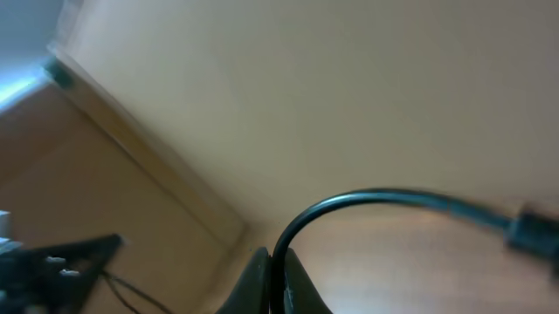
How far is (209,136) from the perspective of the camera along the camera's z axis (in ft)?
2.52

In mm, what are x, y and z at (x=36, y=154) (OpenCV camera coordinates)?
(-593, -4, 692)

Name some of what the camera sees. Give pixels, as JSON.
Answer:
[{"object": "cable", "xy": [350, 202]}, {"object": "plug", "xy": [533, 231]}]

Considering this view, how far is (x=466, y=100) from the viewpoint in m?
0.42

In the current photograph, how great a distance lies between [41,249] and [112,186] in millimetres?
577

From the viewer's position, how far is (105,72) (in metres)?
0.76

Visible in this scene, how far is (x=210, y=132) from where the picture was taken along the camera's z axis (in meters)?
0.75

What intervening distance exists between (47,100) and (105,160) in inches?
8.05

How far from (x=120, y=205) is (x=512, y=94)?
0.89 m

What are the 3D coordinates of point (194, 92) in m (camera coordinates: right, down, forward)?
(-0.193, -0.151, 0.663)

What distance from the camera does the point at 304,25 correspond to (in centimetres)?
44.1

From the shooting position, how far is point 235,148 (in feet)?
2.48

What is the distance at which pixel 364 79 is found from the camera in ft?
1.52

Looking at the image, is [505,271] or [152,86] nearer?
[505,271]

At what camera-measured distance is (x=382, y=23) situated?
0.39m

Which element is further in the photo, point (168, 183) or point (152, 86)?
point (168, 183)

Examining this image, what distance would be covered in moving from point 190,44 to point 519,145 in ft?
1.96

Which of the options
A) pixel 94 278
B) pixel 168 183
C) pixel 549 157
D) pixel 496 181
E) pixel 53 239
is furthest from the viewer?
pixel 168 183
